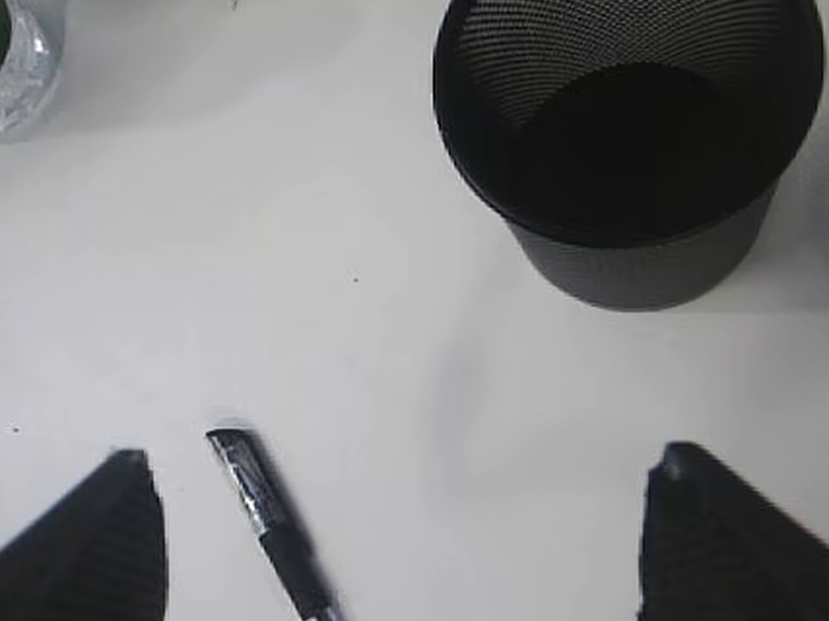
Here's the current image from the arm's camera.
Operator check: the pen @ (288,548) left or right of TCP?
left
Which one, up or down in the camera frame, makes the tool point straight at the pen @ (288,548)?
down
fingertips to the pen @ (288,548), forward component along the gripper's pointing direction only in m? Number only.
0.14
